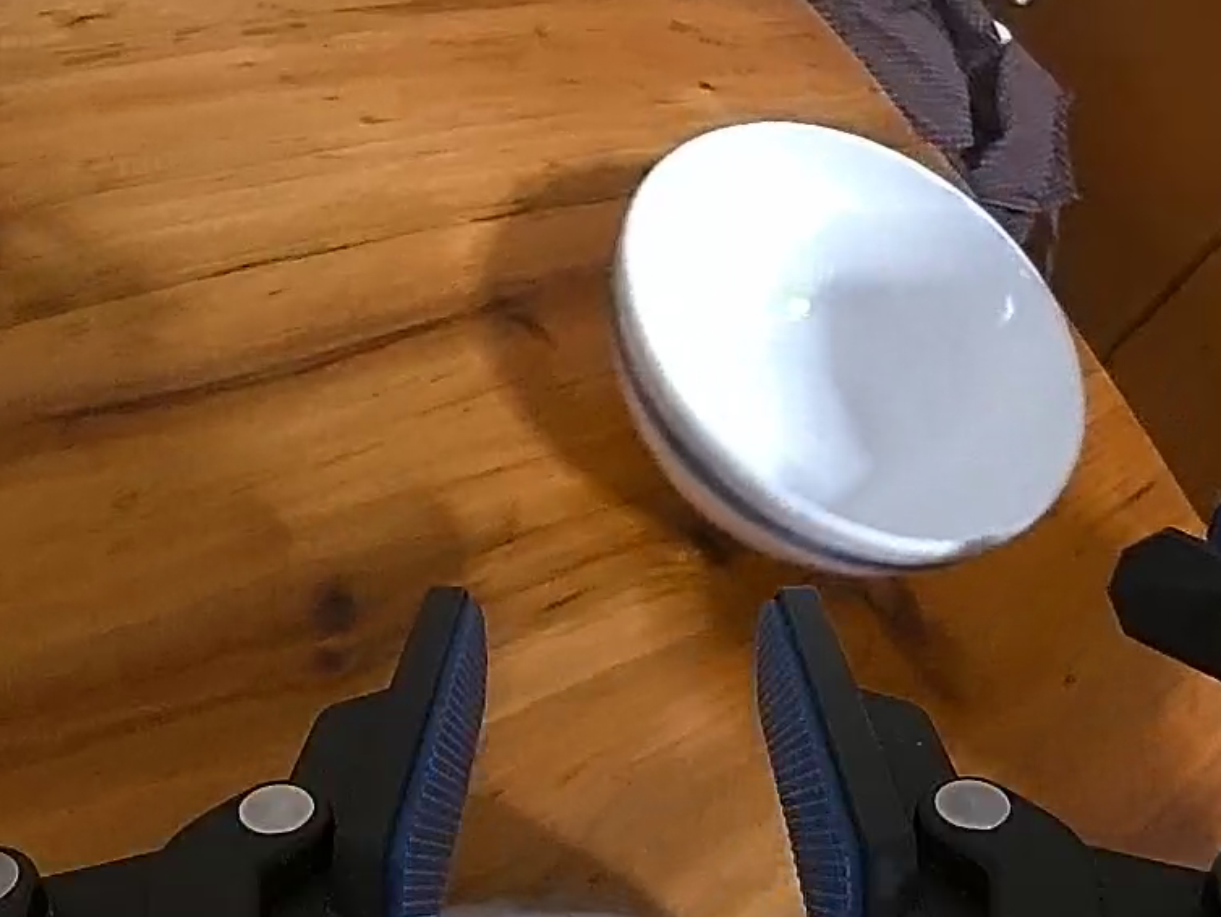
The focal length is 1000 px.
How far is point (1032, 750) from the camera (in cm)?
22.4
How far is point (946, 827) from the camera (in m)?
0.073
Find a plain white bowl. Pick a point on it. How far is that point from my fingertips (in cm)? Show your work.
Where the fingertips would meet: at (608, 621), depth ~ 13.1 cm
Plain white bowl: at (829, 319), depth ~ 24.6 cm
Forward = object depth - fingertip depth = 24.6 - 13.1 = 11.5 cm
Right of the fingertips ~ 5.5 cm
Down from the fingertips ~ -4.5 cm
Distance = sqrt(forward**2 + right**2 + down**2) = sqrt(11.5**2 + 5.5**2 + (-4.5)**2) = 13.5 cm
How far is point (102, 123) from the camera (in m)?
0.254
